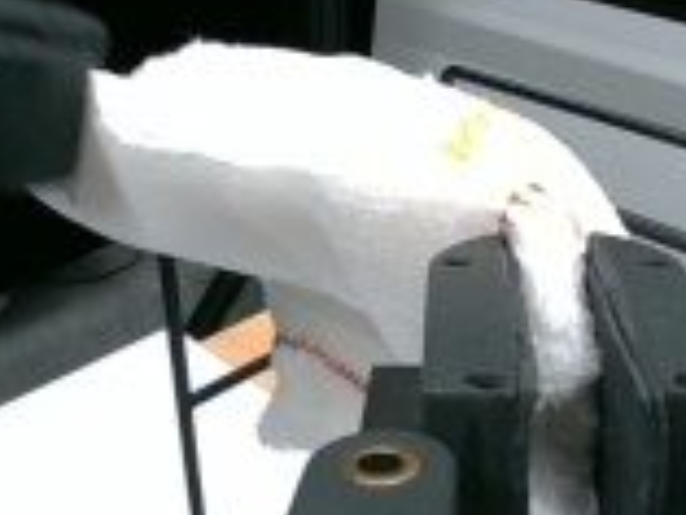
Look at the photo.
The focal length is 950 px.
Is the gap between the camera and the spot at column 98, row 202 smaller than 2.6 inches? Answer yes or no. no
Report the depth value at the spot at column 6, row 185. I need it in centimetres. Roughly 16.0 centimetres.
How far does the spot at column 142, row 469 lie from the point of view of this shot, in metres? 0.526 metres, roughly.
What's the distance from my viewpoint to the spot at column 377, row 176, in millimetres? That's 107 millimetres.
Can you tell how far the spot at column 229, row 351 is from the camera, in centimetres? It's about 62.7 centimetres away.
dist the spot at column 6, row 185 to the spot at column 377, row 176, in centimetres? Roughly 7.9 centimetres in a straight line.
